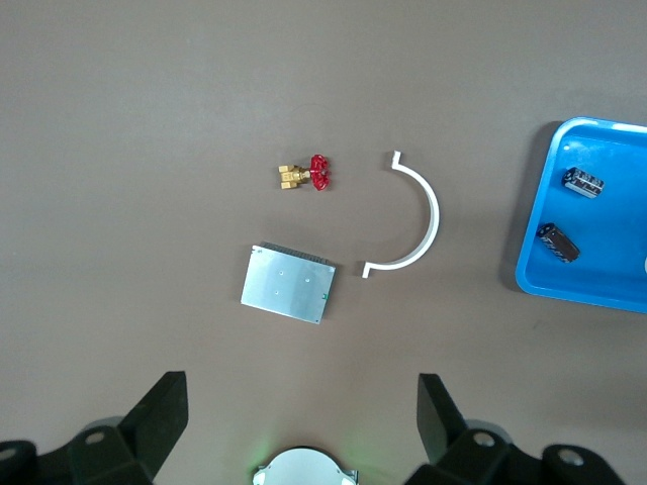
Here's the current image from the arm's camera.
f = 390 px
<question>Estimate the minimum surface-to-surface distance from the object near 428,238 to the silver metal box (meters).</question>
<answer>Around 0.04 m</answer>
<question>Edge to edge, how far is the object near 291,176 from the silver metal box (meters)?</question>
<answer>Around 0.09 m</answer>
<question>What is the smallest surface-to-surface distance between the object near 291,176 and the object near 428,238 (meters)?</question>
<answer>Around 0.09 m</answer>
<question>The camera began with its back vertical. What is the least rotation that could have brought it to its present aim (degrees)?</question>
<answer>Around 77°</answer>
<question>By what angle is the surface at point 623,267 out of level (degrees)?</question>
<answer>Around 1°</answer>
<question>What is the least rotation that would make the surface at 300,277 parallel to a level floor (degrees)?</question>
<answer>Around 1°</answer>
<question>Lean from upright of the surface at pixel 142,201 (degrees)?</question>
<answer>Around 90°</answer>
